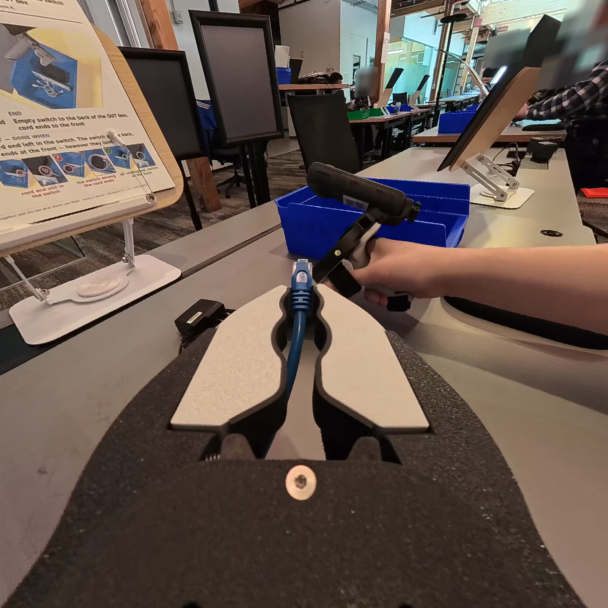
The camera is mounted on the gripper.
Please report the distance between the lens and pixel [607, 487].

182 mm.

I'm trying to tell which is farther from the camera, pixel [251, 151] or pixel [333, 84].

Pixel [333, 84].

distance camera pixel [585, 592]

146 mm.

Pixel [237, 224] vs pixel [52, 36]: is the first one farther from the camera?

Yes.

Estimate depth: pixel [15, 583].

162 mm.

